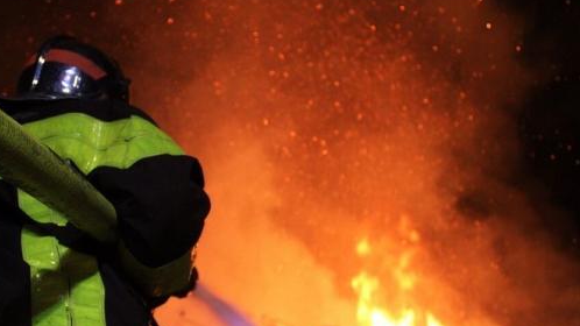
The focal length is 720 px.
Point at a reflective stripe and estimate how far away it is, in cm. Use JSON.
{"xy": [75, 271], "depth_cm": 118.0}
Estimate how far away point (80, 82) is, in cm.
168.6
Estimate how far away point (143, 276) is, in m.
1.298
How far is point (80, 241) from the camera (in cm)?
121.0
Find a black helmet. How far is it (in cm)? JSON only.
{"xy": [71, 72], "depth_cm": 168.7}
